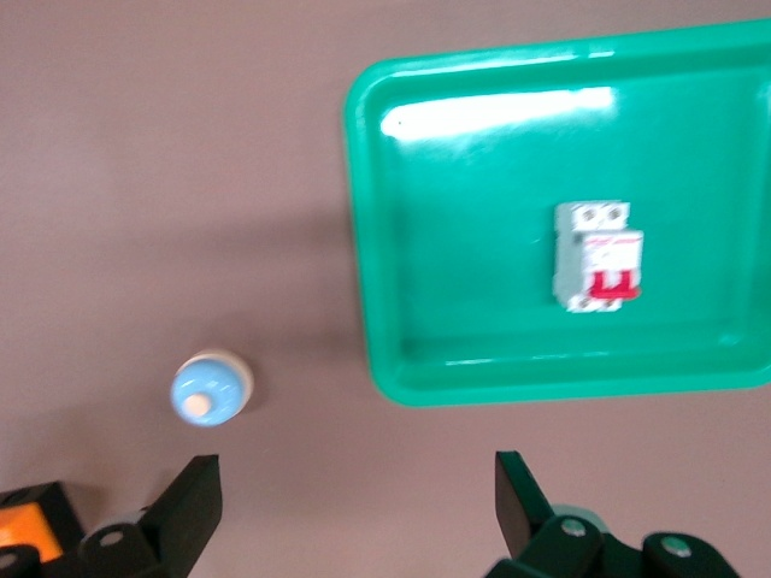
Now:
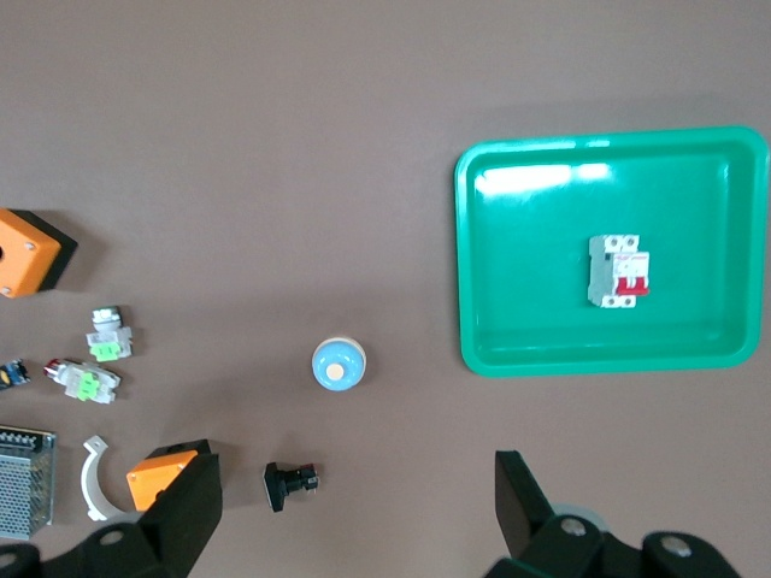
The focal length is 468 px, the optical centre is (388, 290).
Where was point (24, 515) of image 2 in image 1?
out of view
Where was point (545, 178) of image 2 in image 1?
[490, 114]
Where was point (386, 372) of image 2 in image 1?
[279, 396]
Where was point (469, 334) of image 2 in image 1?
[380, 350]
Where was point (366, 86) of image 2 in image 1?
out of view
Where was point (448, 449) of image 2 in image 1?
[370, 489]
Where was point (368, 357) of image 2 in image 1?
[252, 376]
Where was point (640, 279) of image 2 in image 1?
[626, 274]
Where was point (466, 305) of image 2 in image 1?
[374, 310]
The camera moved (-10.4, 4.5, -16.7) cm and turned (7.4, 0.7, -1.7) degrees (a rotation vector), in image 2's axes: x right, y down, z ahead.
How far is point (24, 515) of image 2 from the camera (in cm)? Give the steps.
Same point in image 1: out of view, so can't triangulate
Estimated depth: about 57.7 cm
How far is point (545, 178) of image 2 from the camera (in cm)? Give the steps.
Same point in image 1: (490, 114)
Lens distortion: small
Without the rotation = (490, 114) rotated by (-7.4, -0.7, 1.7) degrees = (484, 183)
Shift in x = 484 - 545 = -61 px
Pixels from centre = 484 - 388 = 96 px
Depth = (focal length * move right - pixels from centre * move ahead) / shift = (468 * (-10.4) - 96 * (-16.7)) / (-61) = (-4867.2 - (-1603.2)) / (-61) = -3264 / (-61) = 53.5 cm
